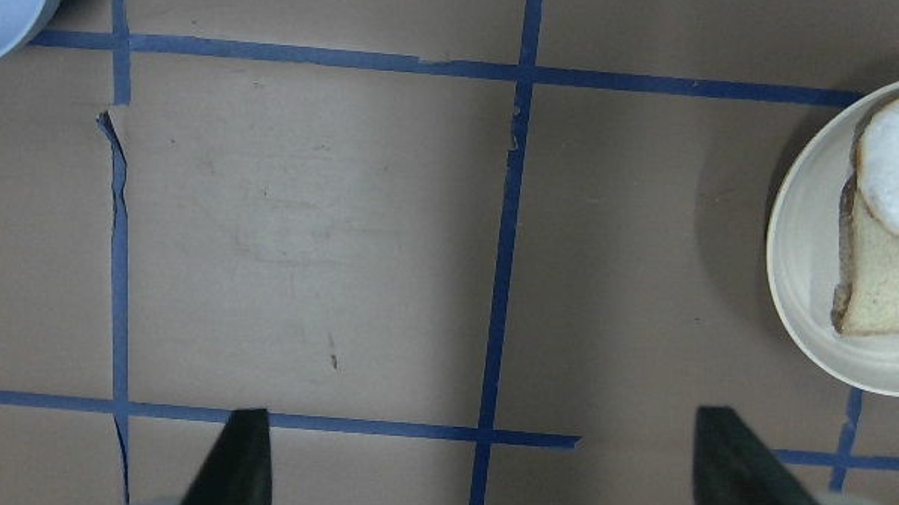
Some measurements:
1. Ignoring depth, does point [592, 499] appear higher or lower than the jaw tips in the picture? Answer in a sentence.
Point [592, 499] is lower in the picture.
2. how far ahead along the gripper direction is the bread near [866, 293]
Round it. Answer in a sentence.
For the fingertips to be even with the bread near [866, 293], the arm must advance 26 cm.
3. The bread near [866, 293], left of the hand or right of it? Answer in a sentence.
To grasp the bread near [866, 293], the jaws have to slide right.
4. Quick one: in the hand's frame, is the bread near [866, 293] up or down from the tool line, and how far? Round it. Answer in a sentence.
For the arm to point straight at the bread near [866, 293], its up/down shift in the gripper's frame is 4 cm down.
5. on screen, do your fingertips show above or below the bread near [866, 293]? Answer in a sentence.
The fingertips appear below the bread near [866, 293] in the 2D image.
